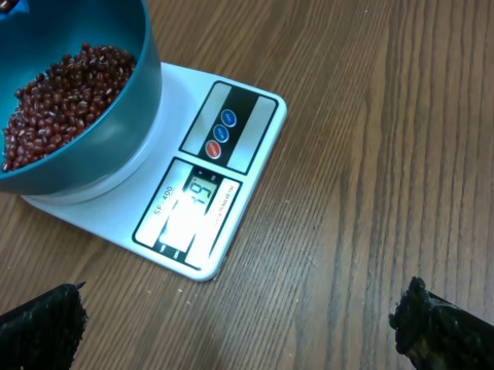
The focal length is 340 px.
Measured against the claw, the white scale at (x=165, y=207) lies left.
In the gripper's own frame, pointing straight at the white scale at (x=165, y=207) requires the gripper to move down.
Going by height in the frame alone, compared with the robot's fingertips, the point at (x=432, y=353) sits lower.
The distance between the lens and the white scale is 9.3 inches.
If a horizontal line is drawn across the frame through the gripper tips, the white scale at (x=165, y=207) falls above it.
